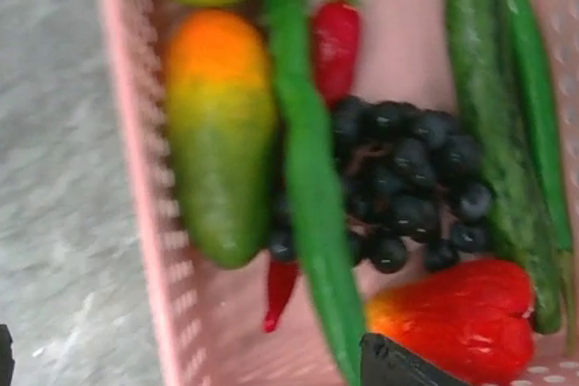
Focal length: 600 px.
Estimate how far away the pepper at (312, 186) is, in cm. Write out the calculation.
True size: about 2.1 cm
Edge pixels: (287, 191), (339, 182)
Apparent size = sqrt((339 - 287)^2 + (191 - 182)^2) = 53 px
Distance = focal length * true size / apparent size = 600 * 2.1 / 53 = 23.8 cm
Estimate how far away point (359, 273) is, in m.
0.31
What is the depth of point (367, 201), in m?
0.27
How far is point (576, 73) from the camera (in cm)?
26.6
